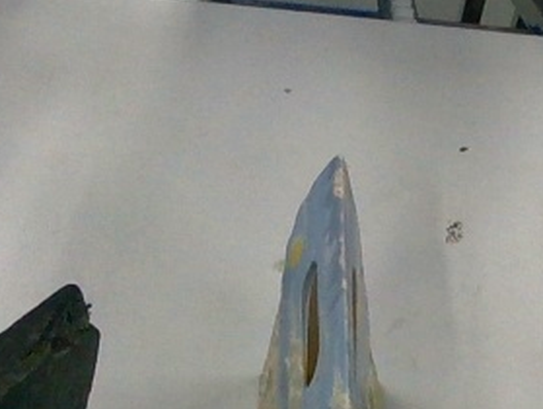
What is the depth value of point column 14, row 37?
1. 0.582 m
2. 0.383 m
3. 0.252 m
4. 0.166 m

1

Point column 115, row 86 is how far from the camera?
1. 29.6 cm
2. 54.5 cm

2

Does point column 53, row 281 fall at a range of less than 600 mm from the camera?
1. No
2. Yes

2

